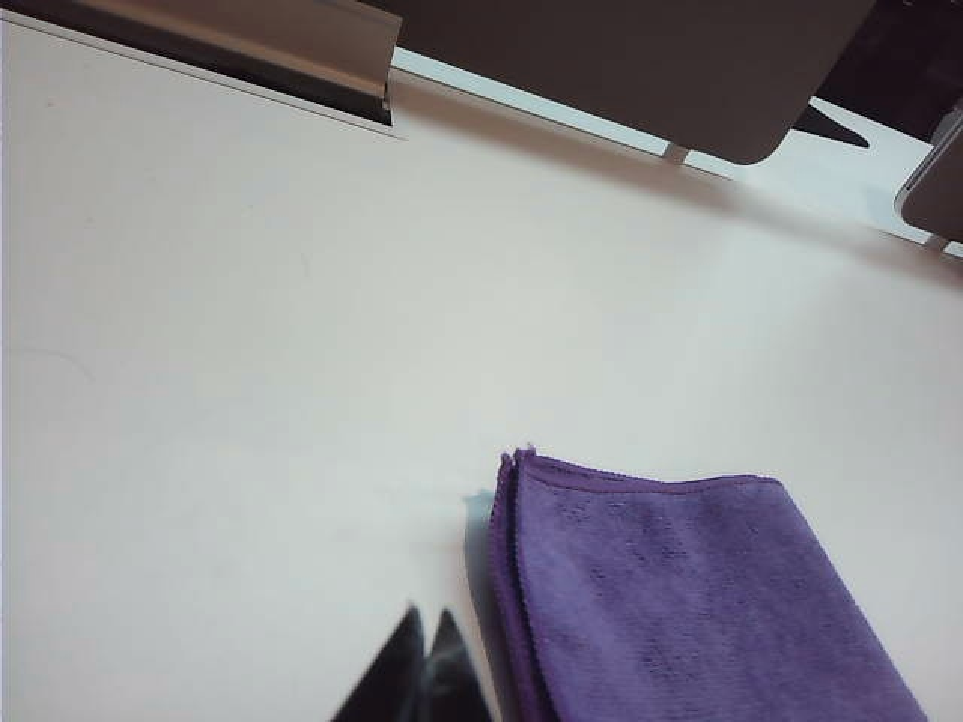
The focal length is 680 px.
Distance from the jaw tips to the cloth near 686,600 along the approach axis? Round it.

12 centimeters.

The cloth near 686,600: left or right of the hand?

Right.

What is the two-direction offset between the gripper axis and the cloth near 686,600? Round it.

Right: 8 centimeters, down: 13 centimeters.

